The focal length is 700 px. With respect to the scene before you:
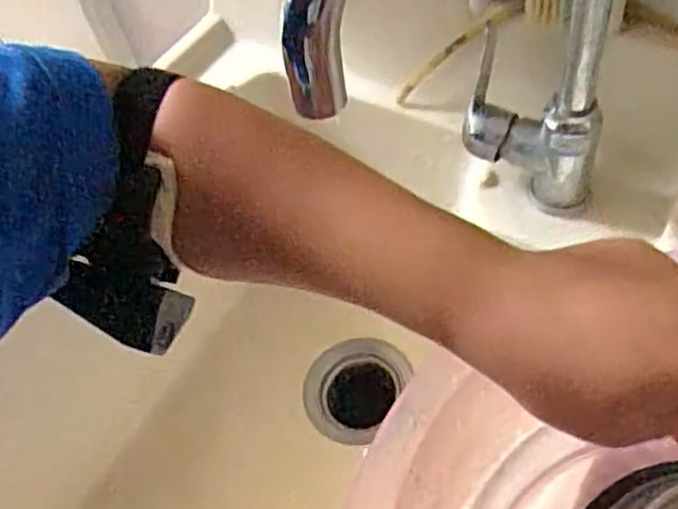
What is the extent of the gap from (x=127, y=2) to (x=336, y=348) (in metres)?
0.541

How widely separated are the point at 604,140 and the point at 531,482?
30.4 centimetres

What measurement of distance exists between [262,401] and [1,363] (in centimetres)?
25.9

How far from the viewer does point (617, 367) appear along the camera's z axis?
24.5cm

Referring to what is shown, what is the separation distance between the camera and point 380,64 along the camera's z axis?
0.820 m

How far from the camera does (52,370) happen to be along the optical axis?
29.40 inches

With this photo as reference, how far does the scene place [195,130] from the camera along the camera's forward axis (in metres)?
0.297

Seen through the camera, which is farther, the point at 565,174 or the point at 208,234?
the point at 565,174

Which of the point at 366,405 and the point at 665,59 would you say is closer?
the point at 665,59

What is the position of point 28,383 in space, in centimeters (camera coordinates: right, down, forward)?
(-30.3, 12.3, 74.0)

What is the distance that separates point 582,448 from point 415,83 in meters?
0.339

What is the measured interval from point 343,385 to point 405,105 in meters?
0.296

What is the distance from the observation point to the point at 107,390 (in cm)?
75.0

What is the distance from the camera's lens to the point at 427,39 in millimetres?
758

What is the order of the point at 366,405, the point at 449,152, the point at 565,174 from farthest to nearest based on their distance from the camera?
1. the point at 366,405
2. the point at 449,152
3. the point at 565,174

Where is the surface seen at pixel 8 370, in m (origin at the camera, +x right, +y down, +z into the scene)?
(-0.323, 0.110, 0.740)

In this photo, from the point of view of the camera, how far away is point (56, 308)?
2.479 feet

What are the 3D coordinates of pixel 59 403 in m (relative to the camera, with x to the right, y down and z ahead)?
(-0.272, 0.141, 0.736)

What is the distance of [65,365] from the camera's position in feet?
2.464

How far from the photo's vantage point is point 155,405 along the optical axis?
74.7cm

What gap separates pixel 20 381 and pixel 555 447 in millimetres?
560

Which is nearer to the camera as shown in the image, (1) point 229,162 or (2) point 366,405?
(1) point 229,162

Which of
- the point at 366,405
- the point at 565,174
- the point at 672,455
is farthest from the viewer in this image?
the point at 366,405
